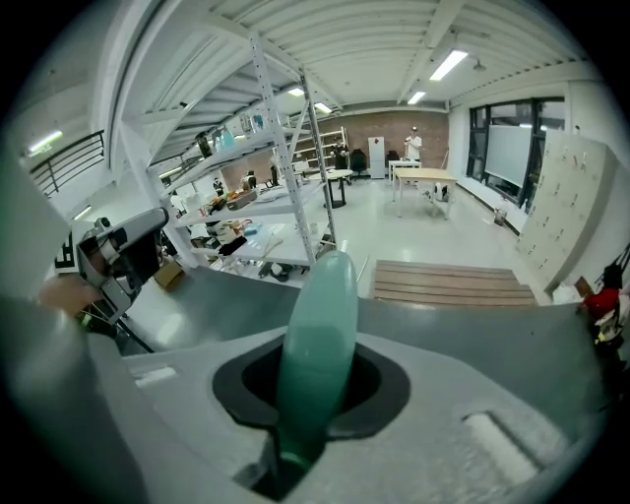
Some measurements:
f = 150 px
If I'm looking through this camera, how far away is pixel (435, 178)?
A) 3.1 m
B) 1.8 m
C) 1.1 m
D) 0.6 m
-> B
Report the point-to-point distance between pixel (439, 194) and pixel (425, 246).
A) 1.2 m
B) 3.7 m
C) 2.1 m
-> C
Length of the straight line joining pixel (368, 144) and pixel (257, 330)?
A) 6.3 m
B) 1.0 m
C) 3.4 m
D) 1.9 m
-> A
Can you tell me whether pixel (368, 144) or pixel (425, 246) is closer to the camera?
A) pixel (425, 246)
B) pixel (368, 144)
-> A
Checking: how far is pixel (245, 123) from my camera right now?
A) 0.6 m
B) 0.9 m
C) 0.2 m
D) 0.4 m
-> A
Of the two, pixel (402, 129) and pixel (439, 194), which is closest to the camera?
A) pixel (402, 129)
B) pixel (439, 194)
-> B
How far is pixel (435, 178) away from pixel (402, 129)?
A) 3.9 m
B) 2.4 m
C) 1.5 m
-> A
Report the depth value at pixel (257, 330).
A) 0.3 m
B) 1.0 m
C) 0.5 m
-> B
